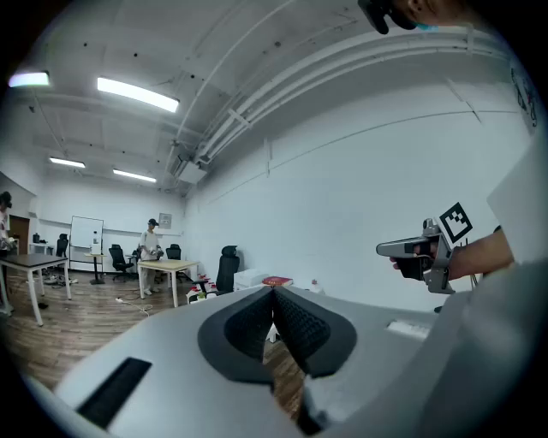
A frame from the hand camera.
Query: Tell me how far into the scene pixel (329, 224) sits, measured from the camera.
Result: Close to 3.7ft.
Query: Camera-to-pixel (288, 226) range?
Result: Estimated at 4.7ft.
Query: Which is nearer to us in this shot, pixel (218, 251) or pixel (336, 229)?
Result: It's pixel (336, 229).
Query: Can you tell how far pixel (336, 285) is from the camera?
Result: Somewhere near 3.3ft.
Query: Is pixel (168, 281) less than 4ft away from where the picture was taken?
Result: No
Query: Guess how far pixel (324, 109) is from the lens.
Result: Pixel (324, 109) sits about 4.1ft away.
